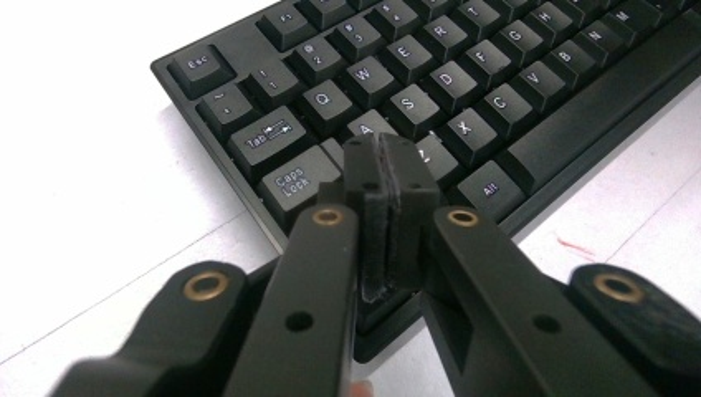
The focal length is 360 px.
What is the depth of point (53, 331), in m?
0.108
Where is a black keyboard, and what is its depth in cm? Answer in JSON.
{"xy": [516, 83], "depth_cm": 13.3}
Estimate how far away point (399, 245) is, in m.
0.082
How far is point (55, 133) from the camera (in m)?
0.136
